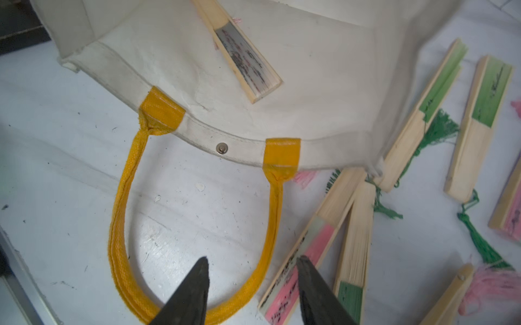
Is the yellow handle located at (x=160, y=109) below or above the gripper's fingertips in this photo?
Above.
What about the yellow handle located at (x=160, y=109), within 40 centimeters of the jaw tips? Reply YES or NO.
YES.
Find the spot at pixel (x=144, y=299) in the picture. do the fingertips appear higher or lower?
Higher.
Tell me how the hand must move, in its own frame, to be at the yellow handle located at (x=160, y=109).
Left by 9.5 centimeters, up by 5.1 centimeters and forward by 12.1 centimeters.
